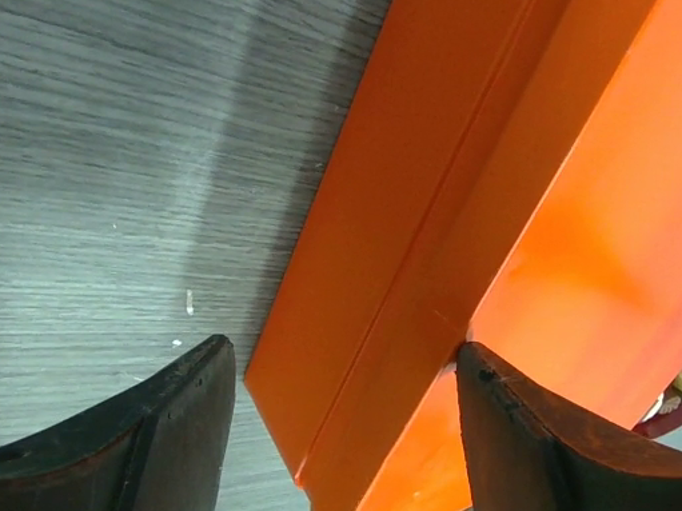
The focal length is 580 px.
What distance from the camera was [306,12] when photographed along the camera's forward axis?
157 millimetres

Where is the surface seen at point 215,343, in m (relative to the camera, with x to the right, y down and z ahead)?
(-0.029, 0.021, 0.136)

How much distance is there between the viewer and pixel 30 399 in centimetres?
18.6

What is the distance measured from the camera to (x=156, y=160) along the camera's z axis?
16.1 centimetres

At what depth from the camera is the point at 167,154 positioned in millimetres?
161

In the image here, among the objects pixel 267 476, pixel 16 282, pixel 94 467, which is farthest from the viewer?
pixel 267 476

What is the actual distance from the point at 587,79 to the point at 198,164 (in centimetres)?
10.5

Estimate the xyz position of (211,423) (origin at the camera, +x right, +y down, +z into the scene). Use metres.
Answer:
(-0.028, 0.036, 0.122)

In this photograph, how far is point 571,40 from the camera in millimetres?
117

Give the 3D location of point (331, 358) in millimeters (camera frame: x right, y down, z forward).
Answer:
(-3, 32, 180)

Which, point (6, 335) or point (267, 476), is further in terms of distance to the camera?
point (267, 476)

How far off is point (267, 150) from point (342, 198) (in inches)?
1.05

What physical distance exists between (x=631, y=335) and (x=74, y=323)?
19.3 centimetres

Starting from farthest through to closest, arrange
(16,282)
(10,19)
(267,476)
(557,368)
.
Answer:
(267,476)
(557,368)
(16,282)
(10,19)

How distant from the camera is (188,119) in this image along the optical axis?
0.520 ft

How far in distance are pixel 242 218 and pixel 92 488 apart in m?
0.124

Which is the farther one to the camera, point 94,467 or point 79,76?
point 79,76

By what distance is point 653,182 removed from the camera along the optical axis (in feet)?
0.478

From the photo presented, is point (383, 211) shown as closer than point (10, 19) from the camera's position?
No

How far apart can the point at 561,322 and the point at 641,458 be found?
10.2 centimetres

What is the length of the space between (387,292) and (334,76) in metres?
0.066

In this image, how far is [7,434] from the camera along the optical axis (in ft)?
0.623

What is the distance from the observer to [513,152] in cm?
12.8
